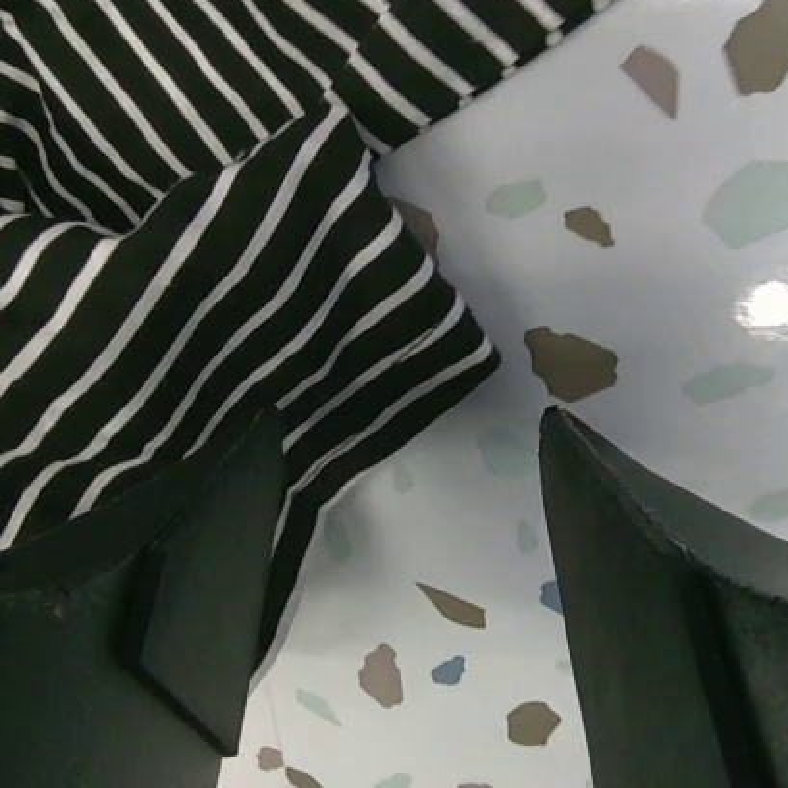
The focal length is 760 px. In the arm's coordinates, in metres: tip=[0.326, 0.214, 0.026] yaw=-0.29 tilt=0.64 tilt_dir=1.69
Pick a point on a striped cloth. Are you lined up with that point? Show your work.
Striped cloth: at (95, 95)
Spot straight below the gripper: (422, 411)
Gap right in the picture ≈ -0.068 m
Gap up in the picture ≈ 0.063 m
Picture right, in the arm's axes = (cos(yaw), sin(yaw)) = (cos(-0.29), sin(-0.29)) = (0.958, -0.286)
Picture up, in the arm's axes = (-sin(yaw), cos(yaw)) = (0.286, 0.958)
Move = gap right × picture right + gap up × picture up = -0.068 × (0.958, -0.286) + 0.063 × (0.286, 0.958) = (-0.047, 0.080) m
New position = tip + move = (0.326, 0.214) + (-0.047, 0.080) = (0.279, 0.294) m
Distance to move = √((-0.047)² + 0.080²) = 0.093 m
Lined up (within 0.02 m)? 0.093 ≥ 0.02, so no
